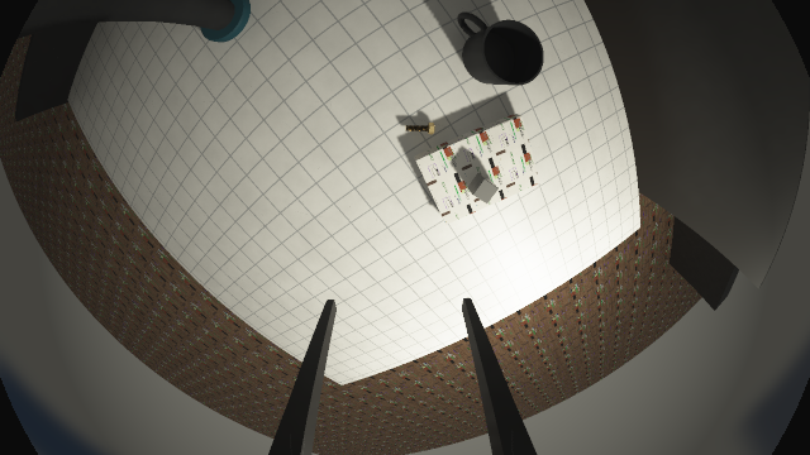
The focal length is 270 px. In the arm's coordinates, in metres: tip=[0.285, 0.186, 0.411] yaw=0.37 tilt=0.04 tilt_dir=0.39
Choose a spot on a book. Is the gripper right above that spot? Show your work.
Book: at (482, 156)
Spot straight below the gripper: (389, 153)
Gap right in the picture ~ 0.144 m
Gap up in the picture ~ 0.003 m
Picture right, in the arm's axes = (cos(yaw), sin(yaw)) = (cos(0.37), sin(0.37)) = (0.932, 0.362)
Picture up, in the arm's axes = (-sin(yaw), cos(yaw)) = (-0.362, 0.932)
Move = gap right * picture right + gap up * picture up = 0.144 * (0.932, 0.362) + 0.003 * (-0.362, 0.932) = (0.133, 0.055) m
Goal = tip + move = (0.285, 0.186) + (0.133, 0.055) = (0.418, 0.241) m
Length of the move = sqrt(0.133**2 + 0.055**2) = 0.144 m
Lined up (within 0.02 m)? 0.144 >= 0.02, so no
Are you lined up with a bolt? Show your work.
Bolt: at (420, 128)
Spot straight below the gripper: (389, 153)
Gap right in the picture ~ 0.047 m
Gap up in the picture ~ 0.042 m
Picture right, in the arm's axes = (cos(yaw), sin(yaw)) = (cos(0.37), sin(0.37)) = (0.932, 0.362)
Picture up, in the arm's axes = (-sin(yaw), cos(yaw)) = (-0.362, 0.932)
Move = gap right * picture right + gap up * picture up = 0.047 * (0.932, 0.362) + 0.042 * (-0.362, 0.932) = (0.029, 0.056) m
Goal = tip + move = (0.285, 0.186) + (0.029, 0.056) = (0.314, 0.242) m
Length of the move = sqrt(0.029**2 + 0.056**2) = 0.063 m
Lined up (within 0.02 m)? 0.063 >= 0.02, so no
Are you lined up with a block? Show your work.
Block: at (482, 187)
Spot straight below the gripper: (389, 153)
Gap right in the picture ~ 0.137 m
Gap up in the picture ~ -0.038 m
Picture right, in the arm's axes = (cos(yaw), sin(yaw)) = (cos(0.37), sin(0.37)) = (0.932, 0.362)
Picture up, in the arm's axes = (-sin(yaw), cos(yaw)) = (-0.362, 0.932)
Move = gap right * picture right + gap up * picture up = 0.137 * (0.932, 0.362) + (-0.038) * (-0.362, 0.932) = (0.141, 0.014) m
Goal = tip + move = (0.285, 0.186) + (0.141, 0.014) = (0.426, 0.200) m
Length of the move = sqrt(0.141**2 + 0.014**2) = 0.142 m
Lined up (within 0.02 m)? 0.142 >= 0.02, so no
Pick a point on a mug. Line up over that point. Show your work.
Mug: at (501, 52)
Spot straight below the gripper: (389, 153)
Gap right in the picture ~ 0.171 m
Gap up in the picture ~ 0.171 m
Picture right, in the arm's axes = (cos(yaw), sin(yaw)) = (cos(0.37), sin(0.37)) = (0.932, 0.362)
Picture up, in the arm's axes = (-sin(yaw), cos(yaw)) = (-0.362, 0.932)
Move = gap right * picture right + gap up * picture up = 0.171 * (0.932, 0.362) + 0.171 * (-0.362, 0.932) = (0.097, 0.221) m
Goal = tip + move = (0.285, 0.186) + (0.097, 0.221) = (0.382, 0.407) m
Length of the move = sqrt(0.097**2 + 0.221**2) = 0.241 m
Lined up before moving (within 0.02 m)? 0.241 >= 0.02, so no
